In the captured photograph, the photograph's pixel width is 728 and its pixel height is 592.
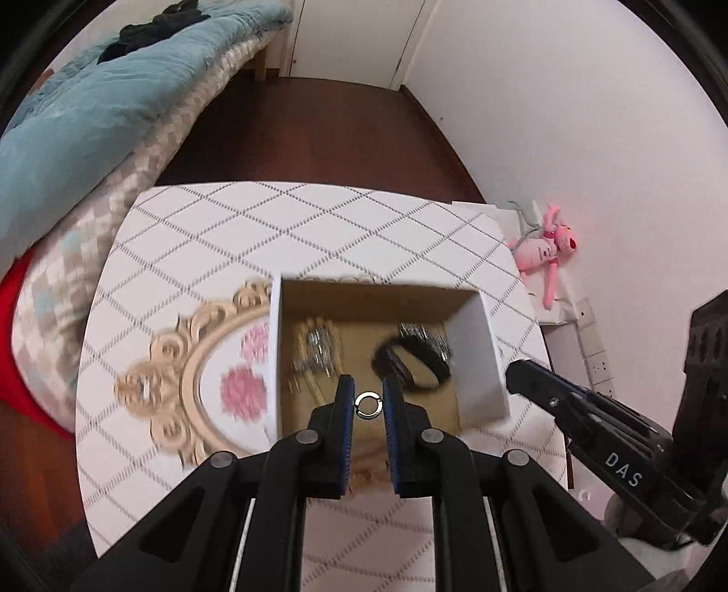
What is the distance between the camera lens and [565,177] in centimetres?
66.2

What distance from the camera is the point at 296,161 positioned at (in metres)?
1.02

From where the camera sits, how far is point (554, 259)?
70.7 centimetres

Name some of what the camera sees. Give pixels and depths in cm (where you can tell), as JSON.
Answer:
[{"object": "small silver ring", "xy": [368, 404]}, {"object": "bed", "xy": [91, 114]}, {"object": "pink plush toy", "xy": [545, 251], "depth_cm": 70.0}, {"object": "black band", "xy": [409, 369]}, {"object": "white table", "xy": [296, 228], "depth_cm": 30.5}, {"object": "open white cardboard box", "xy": [477, 360], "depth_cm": 23.8}]

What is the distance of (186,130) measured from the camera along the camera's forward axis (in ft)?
1.34

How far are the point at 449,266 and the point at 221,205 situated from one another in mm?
295

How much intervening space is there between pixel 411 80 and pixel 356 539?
92.95 inches

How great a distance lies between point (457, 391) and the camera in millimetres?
261

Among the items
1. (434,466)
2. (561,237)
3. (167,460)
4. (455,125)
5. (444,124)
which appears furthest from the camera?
(444,124)

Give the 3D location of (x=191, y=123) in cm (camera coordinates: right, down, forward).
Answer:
(-38.7, -41.3, 42.5)

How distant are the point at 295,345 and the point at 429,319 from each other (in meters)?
0.14

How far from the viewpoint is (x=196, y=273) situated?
0.816 ft

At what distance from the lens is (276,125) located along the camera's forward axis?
1121mm

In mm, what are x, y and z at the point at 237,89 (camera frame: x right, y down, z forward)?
(-835, -1426, 1249)

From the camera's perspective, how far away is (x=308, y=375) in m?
0.23

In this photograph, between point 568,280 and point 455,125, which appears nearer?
point 568,280

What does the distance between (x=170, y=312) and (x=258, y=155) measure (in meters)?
1.04

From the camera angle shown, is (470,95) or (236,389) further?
(470,95)
